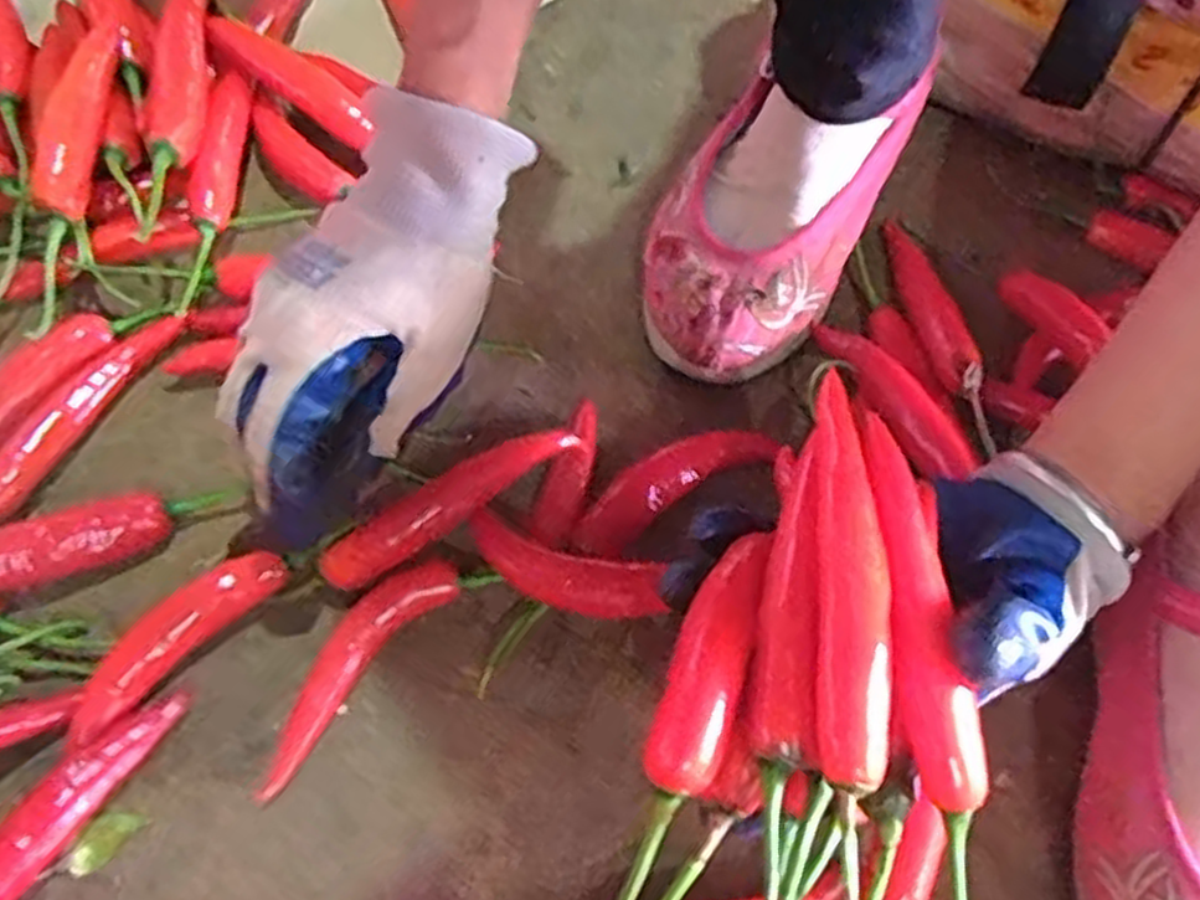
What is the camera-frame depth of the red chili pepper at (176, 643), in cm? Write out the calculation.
Opposite edges: (66, 734), (281, 558)
Actual size across the line of sight ≈ 11.1 cm
Apparent size = √((281 − 66)² + (734 − 558)²) = 278 px
Focal length ≈ 930 px
Depth = focal length × actual size ÷ apparent size = 930 × 11.1 ÷ 278 = 37.1 cm
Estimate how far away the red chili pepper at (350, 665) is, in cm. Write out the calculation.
Opposite edges: (256, 800), (490, 571)
Actual size across the line of sight ≈ 13.1 cm
Apparent size = √((490 − 256)² + (800 − 571)²) = 327 px
Depth = focal length × actual size ÷ apparent size = 930 × 13.1 ÷ 327 = 37.3 cm
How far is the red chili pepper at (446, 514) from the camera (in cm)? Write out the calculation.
Opposite edges: (324, 578), (563, 428)
Actual size across the line of sight ≈ 11.7 cm
Apparent size = √((563 − 324)² + (578 − 428)²) = 282 px
Depth = focal length × actual size ÷ apparent size = 930 × 11.7 ÷ 282 = 38.6 cm
